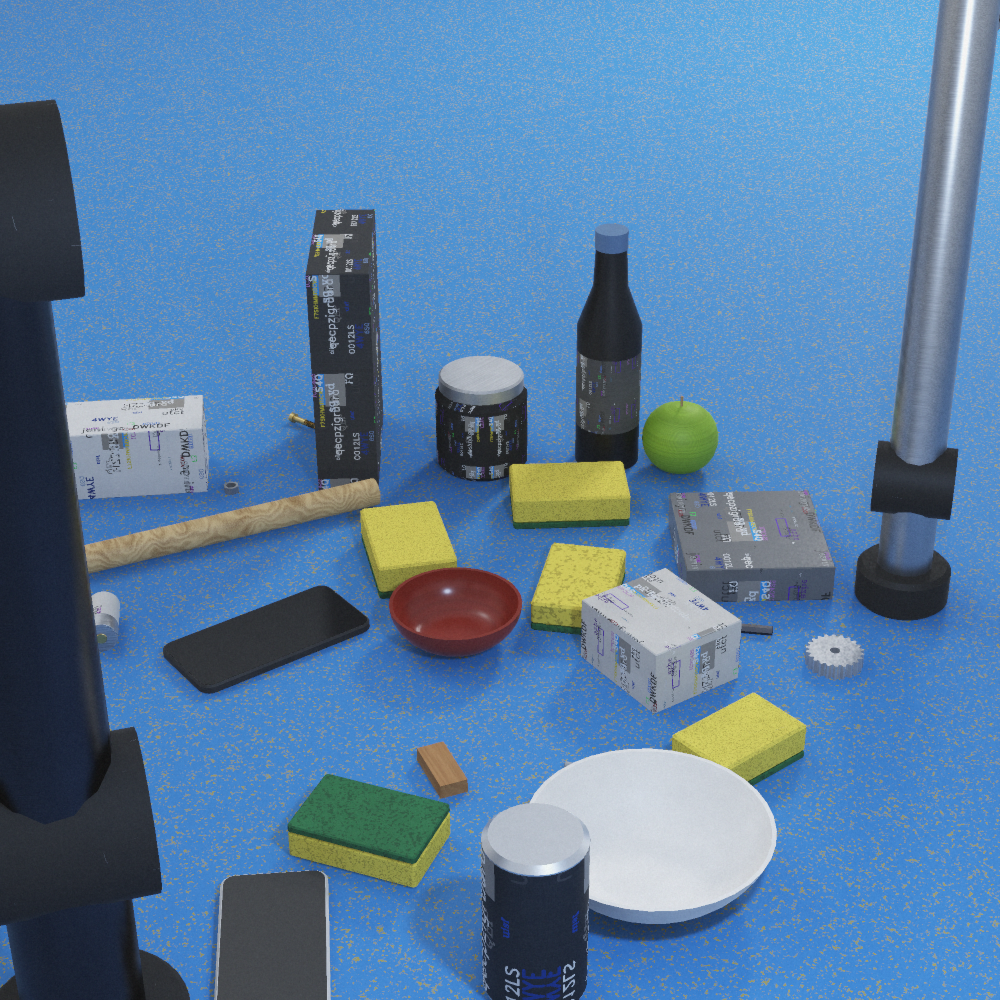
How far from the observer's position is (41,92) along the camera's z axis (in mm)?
2793

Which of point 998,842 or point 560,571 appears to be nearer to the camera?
point 998,842

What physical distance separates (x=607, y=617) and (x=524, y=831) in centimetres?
34.9

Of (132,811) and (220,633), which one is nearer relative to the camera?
(132,811)

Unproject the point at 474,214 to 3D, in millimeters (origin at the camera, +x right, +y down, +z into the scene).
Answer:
(-32, -354, 2359)

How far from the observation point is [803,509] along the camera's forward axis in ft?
5.436

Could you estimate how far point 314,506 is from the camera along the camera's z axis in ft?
5.558

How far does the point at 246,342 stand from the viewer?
203.9 centimetres

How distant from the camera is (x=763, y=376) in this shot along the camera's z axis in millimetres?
1959

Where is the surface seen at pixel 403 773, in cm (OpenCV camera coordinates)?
(-7.1, 20.0, 139.2)

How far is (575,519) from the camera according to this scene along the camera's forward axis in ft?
5.550

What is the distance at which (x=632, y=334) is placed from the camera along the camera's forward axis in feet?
5.649

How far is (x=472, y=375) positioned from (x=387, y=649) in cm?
32.9

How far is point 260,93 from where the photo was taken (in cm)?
278.3

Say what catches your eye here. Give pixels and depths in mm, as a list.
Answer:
- box (751,545): 1605 mm
- can (535,904): 1129 mm

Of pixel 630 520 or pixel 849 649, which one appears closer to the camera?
pixel 849 649

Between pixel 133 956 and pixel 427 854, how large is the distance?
248mm

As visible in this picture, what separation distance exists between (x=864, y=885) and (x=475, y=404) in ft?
2.049
